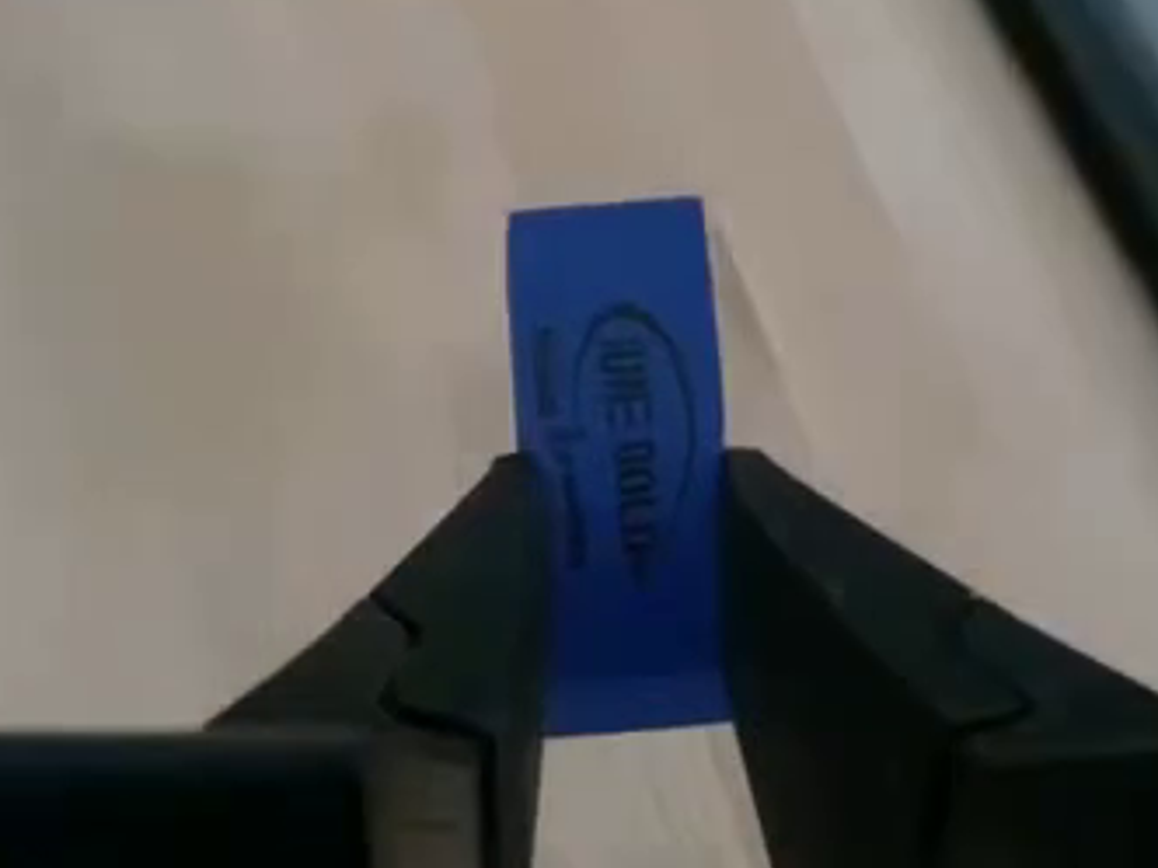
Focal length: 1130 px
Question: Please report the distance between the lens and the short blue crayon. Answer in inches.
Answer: 4.0

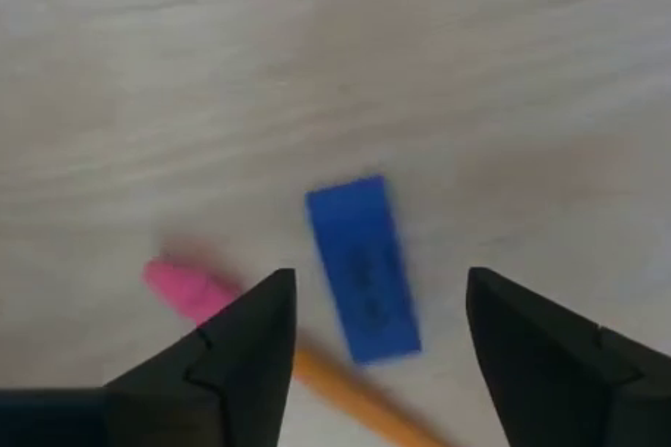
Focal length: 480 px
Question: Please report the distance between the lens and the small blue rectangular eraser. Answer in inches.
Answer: 4.9

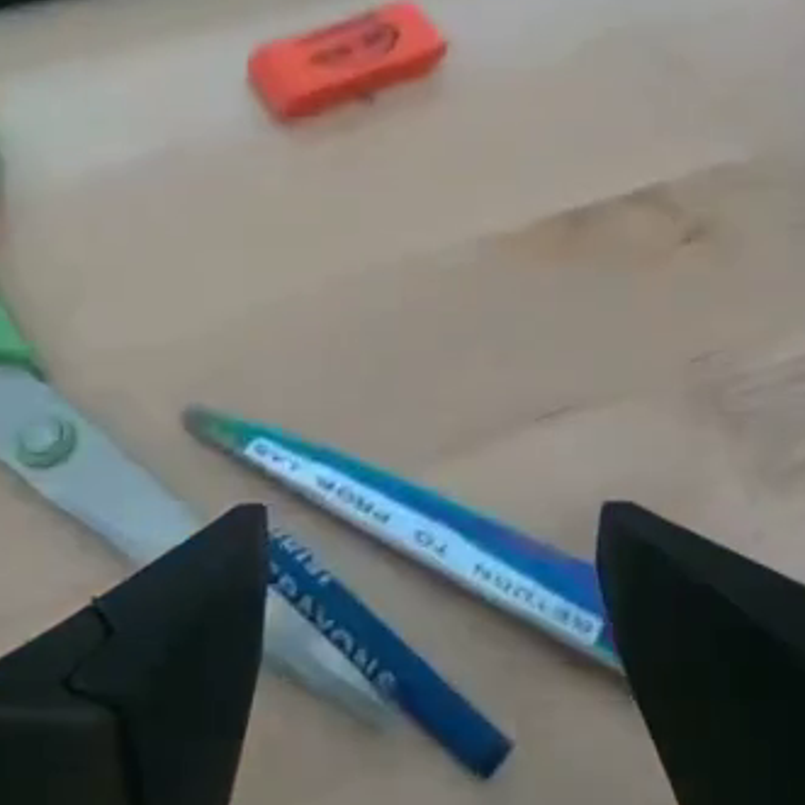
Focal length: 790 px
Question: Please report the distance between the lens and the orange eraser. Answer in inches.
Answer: 7.7

